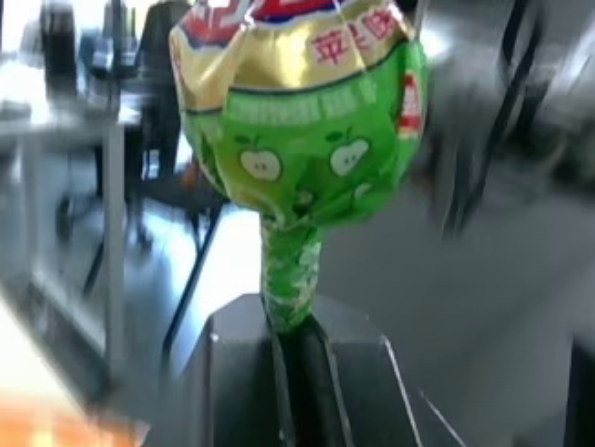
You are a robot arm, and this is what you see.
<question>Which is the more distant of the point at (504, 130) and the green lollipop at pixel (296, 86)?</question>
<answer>Between the green lollipop at pixel (296, 86) and the point at (504, 130), the one that lies farther from the camera is the point at (504, 130).</answer>
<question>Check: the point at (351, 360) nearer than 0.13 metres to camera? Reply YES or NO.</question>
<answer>YES.</answer>
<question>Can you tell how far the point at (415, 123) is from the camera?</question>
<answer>The range from the camera to the point at (415, 123) is 0.078 metres.</answer>
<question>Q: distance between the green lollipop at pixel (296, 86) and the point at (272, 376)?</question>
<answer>The 3D distance between the green lollipop at pixel (296, 86) and the point at (272, 376) comes to 0.030 metres.</answer>
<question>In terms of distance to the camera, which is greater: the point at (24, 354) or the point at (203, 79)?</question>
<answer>Of the point at (24, 354) and the point at (203, 79), the camera is farther from the point at (24, 354).</answer>
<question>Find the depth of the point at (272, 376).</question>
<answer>Looking through the camera, the point at (272, 376) is about 0.075 metres away.</answer>
